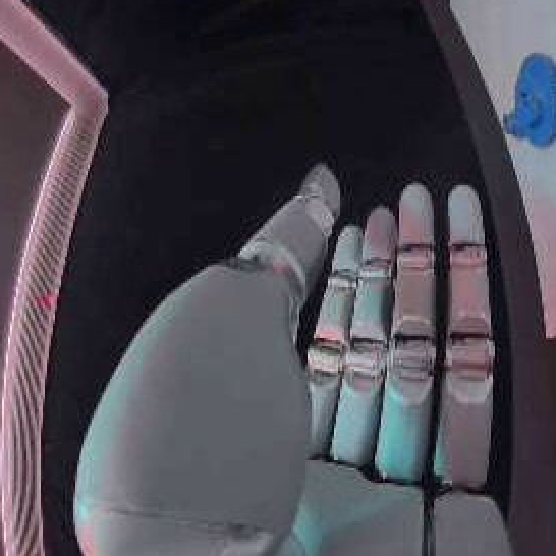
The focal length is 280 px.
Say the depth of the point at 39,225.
1.047 m
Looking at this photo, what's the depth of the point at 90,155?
1.359 m
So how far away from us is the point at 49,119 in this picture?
1.110 m
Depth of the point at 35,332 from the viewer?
0.960 m
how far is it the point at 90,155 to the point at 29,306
0.805 m
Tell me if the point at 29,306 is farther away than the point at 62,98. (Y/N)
N
